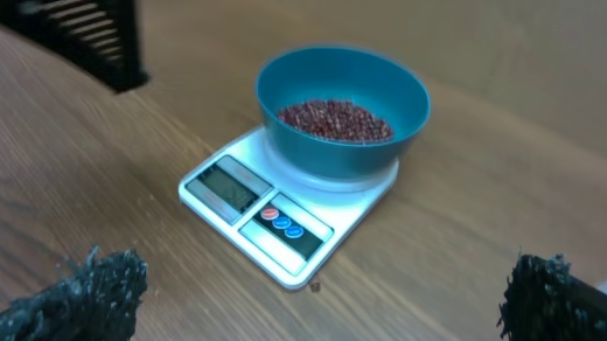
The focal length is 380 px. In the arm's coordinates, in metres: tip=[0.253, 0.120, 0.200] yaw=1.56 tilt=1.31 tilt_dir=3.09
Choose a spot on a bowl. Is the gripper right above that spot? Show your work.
Bowl: pixel (309, 150)
Going straight down, the gripper lands: below the image
Gap right in the image ≈ 0.000 m
Gap up in the image ≈ 0.183 m
Image right, in the arm's axes = (cos(yaw), sin(yaw)) = (cos(1.56), sin(1.56)) = (0.011, 1.000)
Image up, in the arm's axes = (-sin(yaw), cos(yaw)) = (-1.000, 0.011)
Move = gap right * image right + gap up * image up = 0.000 * (0.011, 1.000) + 0.183 * (-1.000, 0.011) = (-0.183, 0.002) m
Target = tip + move = (0.253, 0.120) + (-0.183, 0.002) = (0.070, 0.122) m
Distance to move = sqrt((-0.183)^2 + 0.002^2) = 0.183 m
Lined up (within 0.02 m)? 0.183 >= 0.02, so no
